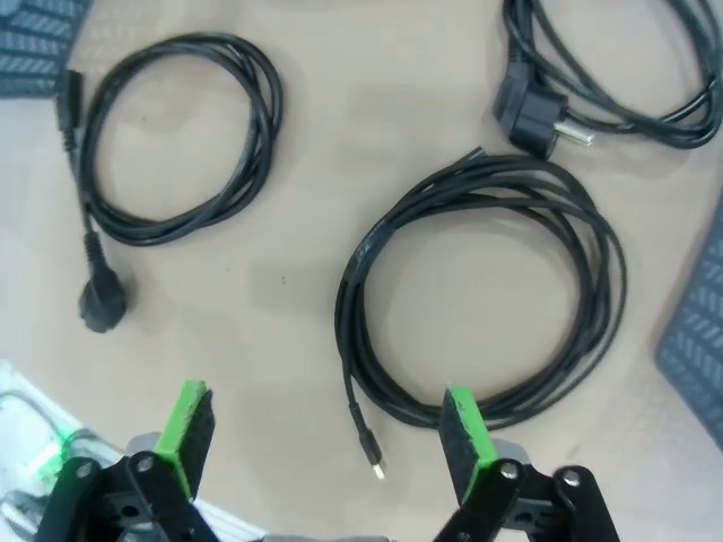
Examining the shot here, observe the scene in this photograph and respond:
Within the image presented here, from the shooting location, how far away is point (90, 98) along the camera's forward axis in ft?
0.774

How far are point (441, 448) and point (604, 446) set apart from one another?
12.3 centimetres

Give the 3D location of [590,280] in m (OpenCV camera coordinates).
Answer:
(0.130, 0.000, 0.210)

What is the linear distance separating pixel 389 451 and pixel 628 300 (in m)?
0.187

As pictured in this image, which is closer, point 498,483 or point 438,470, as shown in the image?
point 498,483

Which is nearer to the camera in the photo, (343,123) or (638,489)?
(343,123)

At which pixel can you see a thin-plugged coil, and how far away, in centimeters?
(347, 296), 22.7 centimeters

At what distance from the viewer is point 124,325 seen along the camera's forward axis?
27.7 cm

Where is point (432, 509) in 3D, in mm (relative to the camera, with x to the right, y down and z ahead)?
(54, 175, 277)

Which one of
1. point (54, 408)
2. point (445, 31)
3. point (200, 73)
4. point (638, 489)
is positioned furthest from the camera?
point (54, 408)

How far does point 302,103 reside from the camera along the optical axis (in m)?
0.220

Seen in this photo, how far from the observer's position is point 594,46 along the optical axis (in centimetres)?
18.5

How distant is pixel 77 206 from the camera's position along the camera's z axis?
259mm

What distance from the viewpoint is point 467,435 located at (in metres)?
0.106

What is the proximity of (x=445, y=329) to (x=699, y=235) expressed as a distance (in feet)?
0.597

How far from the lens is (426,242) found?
0.229 meters

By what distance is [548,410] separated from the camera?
0.797 ft

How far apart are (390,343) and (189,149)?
17.6 centimetres

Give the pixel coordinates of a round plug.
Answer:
(531, 120)
